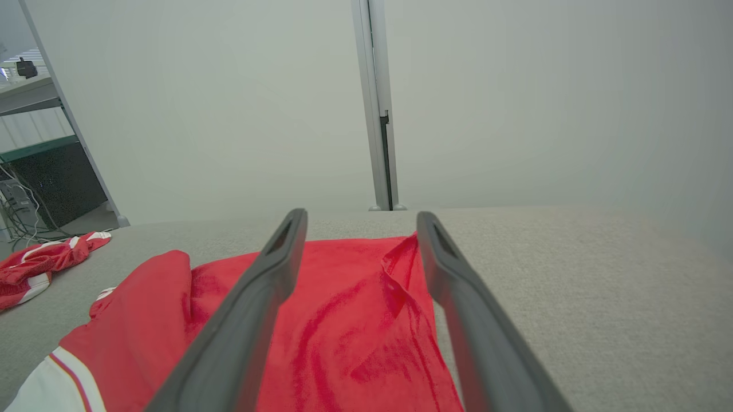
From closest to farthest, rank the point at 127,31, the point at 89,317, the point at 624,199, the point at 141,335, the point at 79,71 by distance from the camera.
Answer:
the point at 141,335
the point at 89,317
the point at 624,199
the point at 127,31
the point at 79,71

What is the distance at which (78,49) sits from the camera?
30.82 inches

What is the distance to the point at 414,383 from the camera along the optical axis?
0.648 feet

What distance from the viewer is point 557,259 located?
0.316 m

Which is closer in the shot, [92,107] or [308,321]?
[308,321]

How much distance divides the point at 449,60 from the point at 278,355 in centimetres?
64.8

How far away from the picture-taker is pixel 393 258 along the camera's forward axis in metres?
0.319

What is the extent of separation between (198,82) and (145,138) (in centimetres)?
29.4

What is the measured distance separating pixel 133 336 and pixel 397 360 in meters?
0.236

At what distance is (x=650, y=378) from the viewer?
18.6 centimetres

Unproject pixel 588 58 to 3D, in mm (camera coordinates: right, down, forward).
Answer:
(475, -305, 564)

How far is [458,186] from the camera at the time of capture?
2.431 feet

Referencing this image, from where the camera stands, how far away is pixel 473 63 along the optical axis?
611mm

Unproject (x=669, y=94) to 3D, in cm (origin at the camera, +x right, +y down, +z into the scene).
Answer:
(65.6, -23.2, 55.7)

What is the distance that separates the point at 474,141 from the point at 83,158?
8.205 feet

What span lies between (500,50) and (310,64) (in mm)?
434

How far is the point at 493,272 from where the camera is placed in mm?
305

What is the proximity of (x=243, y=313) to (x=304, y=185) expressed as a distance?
2.555ft

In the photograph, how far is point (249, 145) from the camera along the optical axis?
80.6 centimetres

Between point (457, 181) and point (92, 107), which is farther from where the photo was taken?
point (92, 107)

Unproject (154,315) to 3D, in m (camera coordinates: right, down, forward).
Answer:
(-0.200, 0.109, 0.262)

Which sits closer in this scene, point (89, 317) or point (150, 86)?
point (89, 317)

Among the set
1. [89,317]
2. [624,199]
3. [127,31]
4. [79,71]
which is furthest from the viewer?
[79,71]
